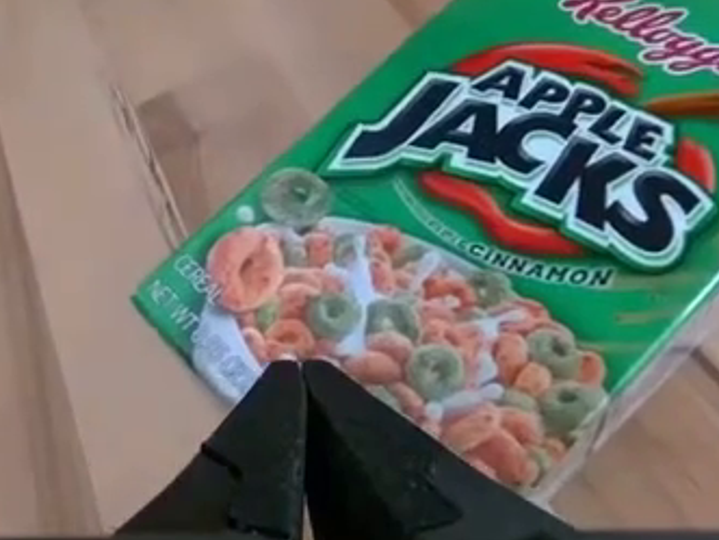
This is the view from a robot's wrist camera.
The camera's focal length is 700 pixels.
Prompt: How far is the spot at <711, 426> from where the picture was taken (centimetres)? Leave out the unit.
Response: 14.6

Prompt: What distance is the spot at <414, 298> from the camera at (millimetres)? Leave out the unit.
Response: 120

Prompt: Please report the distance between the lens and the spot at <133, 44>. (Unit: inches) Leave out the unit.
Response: 8.8

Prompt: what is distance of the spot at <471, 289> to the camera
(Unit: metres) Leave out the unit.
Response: 0.120

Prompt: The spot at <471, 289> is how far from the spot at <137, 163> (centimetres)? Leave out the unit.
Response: 12.0

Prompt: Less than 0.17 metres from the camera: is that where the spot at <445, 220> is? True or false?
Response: True

